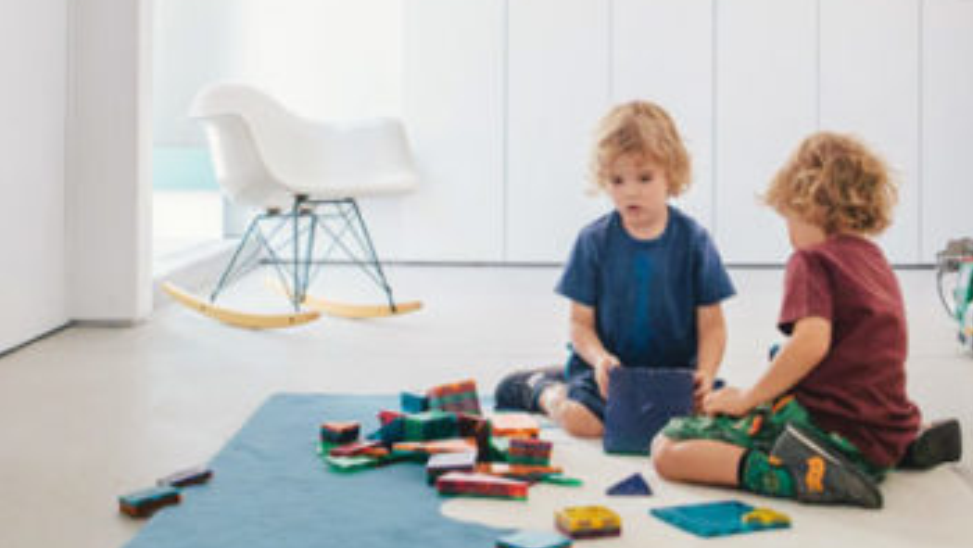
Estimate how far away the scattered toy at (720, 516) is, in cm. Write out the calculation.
Opposite edges: (651, 512), (790, 526)
Physical size ≈ 22.0 cm
Apparent size = √((790 - 651)² + (526 - 512)²) = 140 px
Focal length ≈ 1460 px
Depth = focal length × physical size / apparent size = 1460 × 22.0 / 140 = 229.4 cm
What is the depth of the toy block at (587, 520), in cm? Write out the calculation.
Opposite edges: (554, 524), (622, 519)
Physical size ≈ 10.2 cm
Apparent size = √((622 - 554)² + (524 - 519)²) = 68 px
Depth = focal length × physical size / apparent size = 1460 × 10.2 / 68 = 219.0 cm
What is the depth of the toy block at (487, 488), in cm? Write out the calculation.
Opposite edges: (433, 483), (529, 488)
Physical size ≈ 16.1 cm
Apparent size = √((529 - 433)² + (488 - 483)²) = 96 px
Depth = focal length × physical size / apparent size = 1460 × 16.1 / 96 = 244.9 cm
